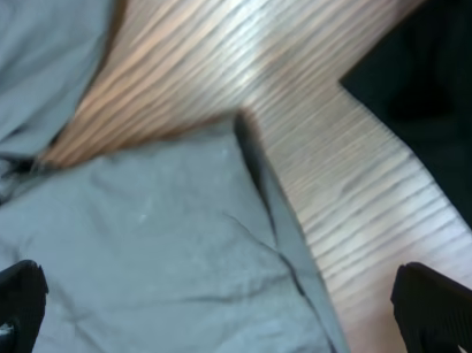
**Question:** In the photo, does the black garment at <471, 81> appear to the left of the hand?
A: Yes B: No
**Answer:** B

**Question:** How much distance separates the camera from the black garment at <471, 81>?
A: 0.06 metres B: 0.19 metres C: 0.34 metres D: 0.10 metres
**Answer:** B

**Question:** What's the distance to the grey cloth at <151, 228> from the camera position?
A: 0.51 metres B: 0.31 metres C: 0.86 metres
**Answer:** B

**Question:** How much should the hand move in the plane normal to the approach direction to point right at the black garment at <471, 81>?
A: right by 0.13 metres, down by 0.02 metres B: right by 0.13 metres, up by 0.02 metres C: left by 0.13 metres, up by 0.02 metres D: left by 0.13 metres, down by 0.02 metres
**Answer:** B

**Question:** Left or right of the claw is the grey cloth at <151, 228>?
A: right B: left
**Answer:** B

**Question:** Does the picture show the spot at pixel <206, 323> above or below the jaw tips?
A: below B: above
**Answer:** A

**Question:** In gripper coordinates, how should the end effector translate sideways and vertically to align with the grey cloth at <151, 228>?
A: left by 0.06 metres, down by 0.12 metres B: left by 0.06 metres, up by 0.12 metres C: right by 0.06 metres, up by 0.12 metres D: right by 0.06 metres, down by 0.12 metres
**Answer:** A

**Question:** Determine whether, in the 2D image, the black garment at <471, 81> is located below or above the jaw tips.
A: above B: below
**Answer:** A

